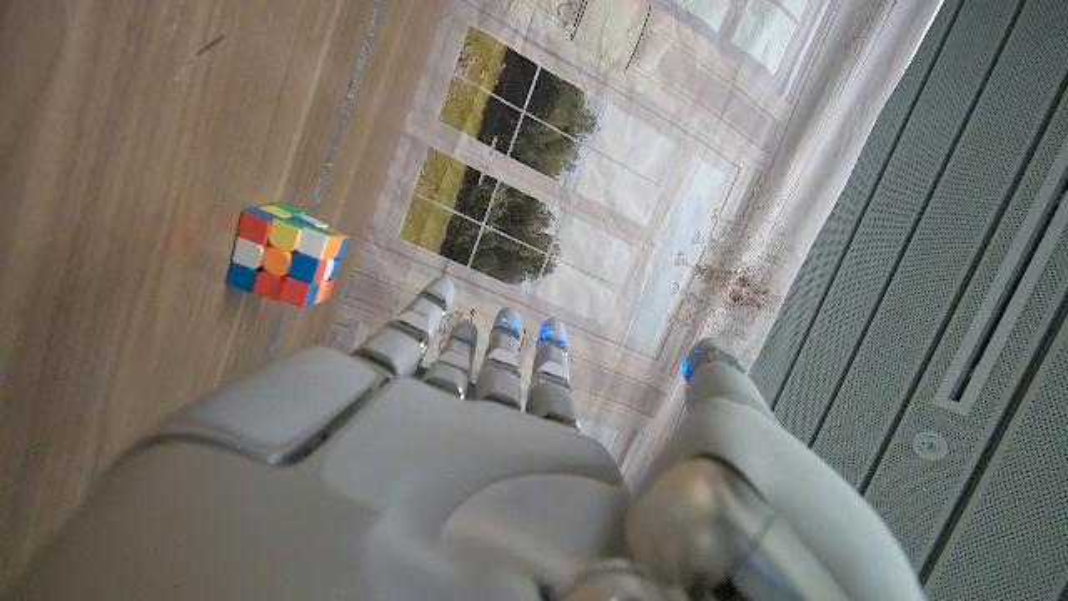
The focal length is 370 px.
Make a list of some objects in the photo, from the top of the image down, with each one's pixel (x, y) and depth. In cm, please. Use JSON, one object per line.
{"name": "gray perforated metal panel", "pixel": [943, 109], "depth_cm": 132.1}
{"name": "printed fabric backdrop", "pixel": [653, 179], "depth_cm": 70.8}
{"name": "colorful Rubik's cube", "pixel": [281, 252], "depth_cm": 27.2}
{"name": "gray perforated metal panel", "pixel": [783, 344], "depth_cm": 160.4}
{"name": "gray perforated metal panel", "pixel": [916, 498], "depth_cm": 105.1}

